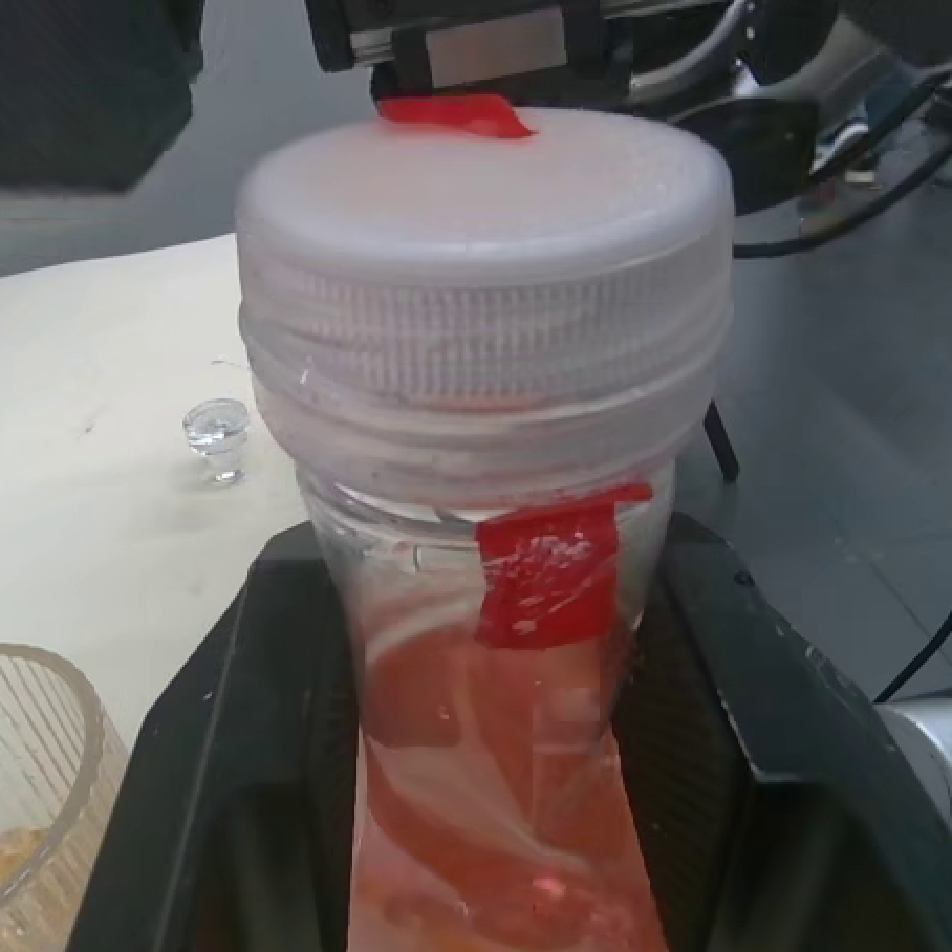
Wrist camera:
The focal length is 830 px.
Any idea how wide the white cap is, in m? Use a full sentence.

To grasp the white cap, the gripper must open about 0.035 m.

Camera distance of the white cap, in m? Use a full sentence.

Seen from the camera, the white cap lies at a depth of 0.052 m.

